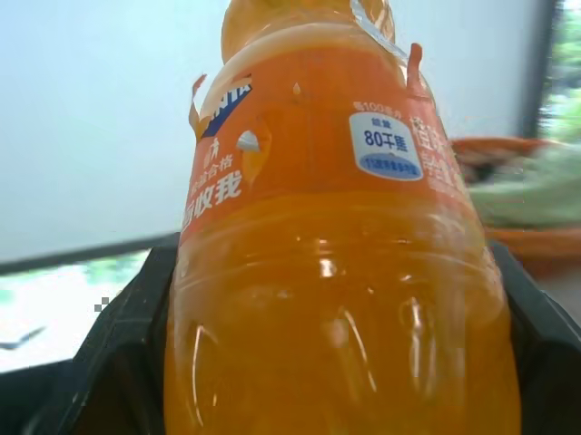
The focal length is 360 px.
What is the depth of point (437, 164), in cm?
6.4
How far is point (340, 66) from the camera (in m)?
0.067
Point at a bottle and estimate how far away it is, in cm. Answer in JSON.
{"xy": [343, 145], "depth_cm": 5.9}
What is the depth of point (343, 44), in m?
0.070
